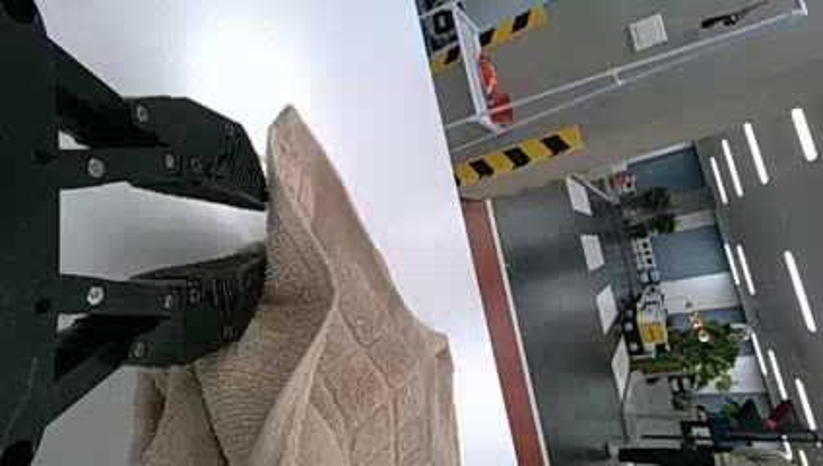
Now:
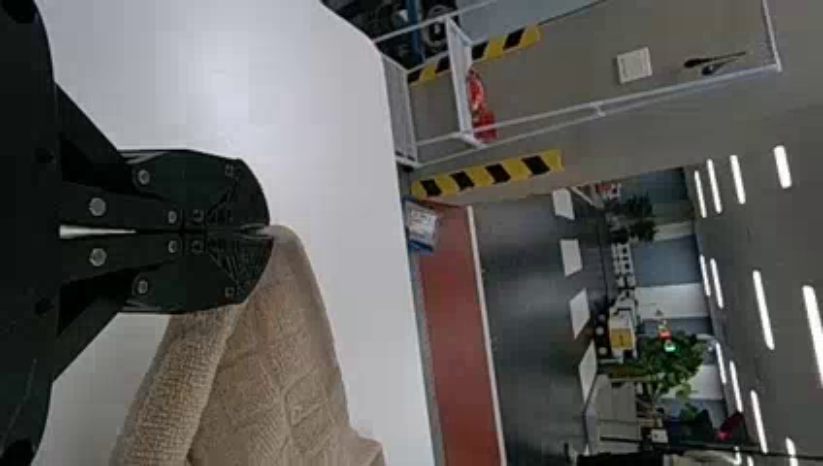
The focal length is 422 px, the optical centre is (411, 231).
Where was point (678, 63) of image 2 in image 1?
[693, 26]
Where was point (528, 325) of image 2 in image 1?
[557, 320]
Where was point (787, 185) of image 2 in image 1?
[812, 157]
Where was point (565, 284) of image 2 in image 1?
[590, 278]
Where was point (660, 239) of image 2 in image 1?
[681, 230]
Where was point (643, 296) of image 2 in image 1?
[668, 290]
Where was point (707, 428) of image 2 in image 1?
[753, 418]
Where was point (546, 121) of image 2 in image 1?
[562, 98]
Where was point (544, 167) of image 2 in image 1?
[564, 145]
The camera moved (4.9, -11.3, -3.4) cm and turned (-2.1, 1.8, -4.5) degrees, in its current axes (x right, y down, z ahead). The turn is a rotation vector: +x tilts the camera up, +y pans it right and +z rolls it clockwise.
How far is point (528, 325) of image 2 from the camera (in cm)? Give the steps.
In image 1: (557, 320)
Lens distortion: small
With the camera's turn undone = (557, 320) rotated by (2.1, -1.8, 4.5) degrees = (535, 314)
Shift in y = 314 − 325 = -11 px
Pixels from centre = 314 − 231 = 83 px
Depth = (focal length × move down − pixels from centre × move ahead) ÷ shift = (422 × (-11.3) − 83 × (-3.4)) ÷ (-11) = (-4768.6 − (-282.2)) ÷ (-11) = -4486.4 ÷ (-11) = 407.9 cm
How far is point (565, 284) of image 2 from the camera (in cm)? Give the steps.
In image 1: (590, 278)
Lens distortion: small
With the camera's turn undone = (590, 278) rotated by (2.1, -1.8, 4.5) degrees = (570, 275)
Shift in y = 275 − 284 = -9 px, too small to triangulate
Depth ≈ 622.5 cm
